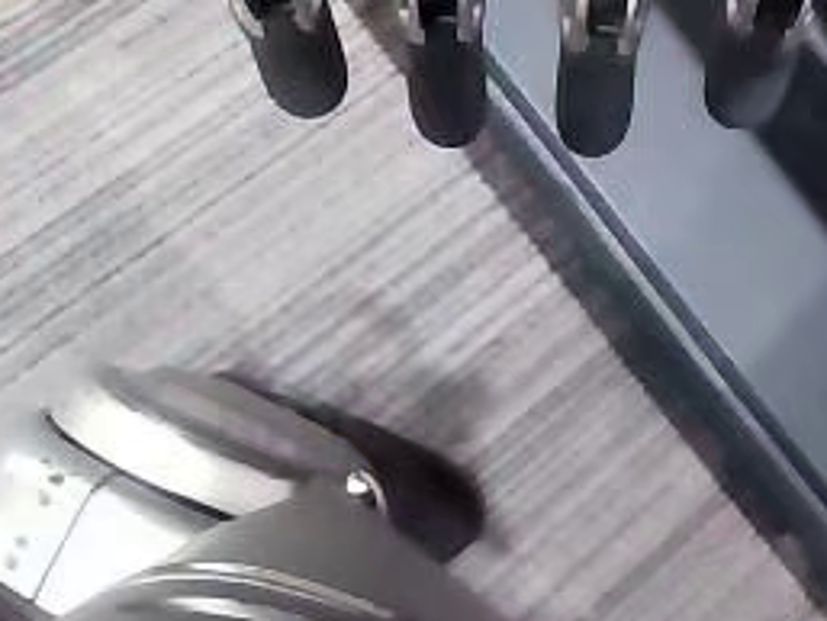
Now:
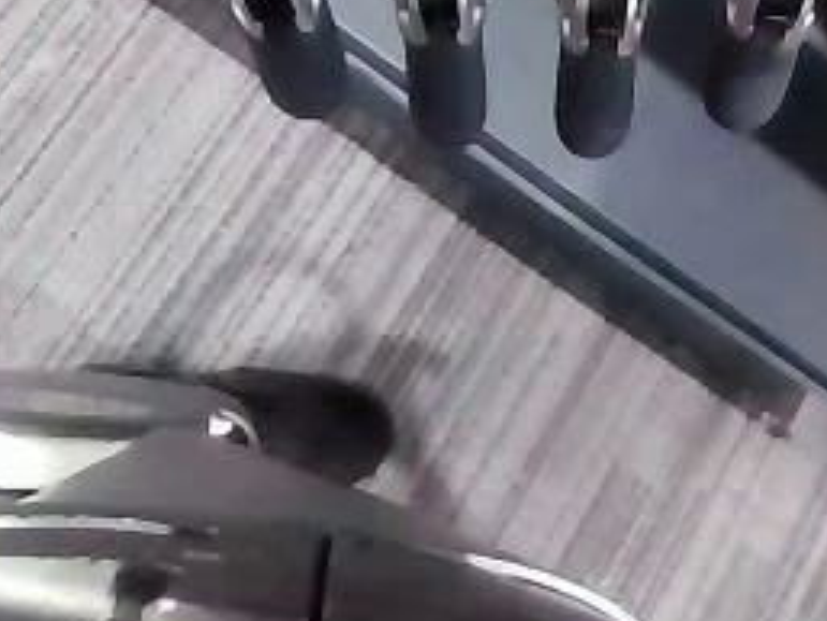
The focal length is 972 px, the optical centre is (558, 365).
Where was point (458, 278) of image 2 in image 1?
[590, 399]
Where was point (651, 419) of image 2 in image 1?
[737, 602]
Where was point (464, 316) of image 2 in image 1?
[585, 438]
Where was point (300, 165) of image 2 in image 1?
[479, 251]
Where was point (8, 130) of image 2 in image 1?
[238, 143]
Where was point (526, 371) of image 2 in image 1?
[627, 511]
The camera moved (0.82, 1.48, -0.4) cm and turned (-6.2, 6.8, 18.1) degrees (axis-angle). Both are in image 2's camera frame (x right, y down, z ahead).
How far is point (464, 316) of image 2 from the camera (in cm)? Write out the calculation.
Match in image 1: (585, 438)
Lens distortion: small
Without the rotation = (585, 438) rotated by (6.2, -6.8, -18.1) degrees = (476, 340)
Shift in y = 340 − 316 = 24 px
Pixels from centre = 340 − 365 = -25 px
Depth = (focal length × move down − pixels from centre × move ahead) ÷ shift = (972 × 1.48 − (-25) × (-0.4)) ÷ 24 = (1438.56 − 10) ÷ 24 = 1428.56 ÷ 24 = 59.5 cm
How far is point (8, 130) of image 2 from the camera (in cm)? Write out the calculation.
Match in image 1: (238, 143)
Lens distortion: small
Without the rotation = (238, 143) rotated by (6.2, -6.8, -18.1) degrees = (20, 156)
Shift in y = 156 − 130 = 26 px
Pixels from centre = 156 − 365 = -209 px
Depth = (focal length × move down − pixels from centre × move ahead) ÷ shift = (972 × 1.48 − (-209) × (-0.4)) ÷ 26 = (1438.56 − 83.6) ÷ 26 = 1354.96 ÷ 26 = 52.1 cm
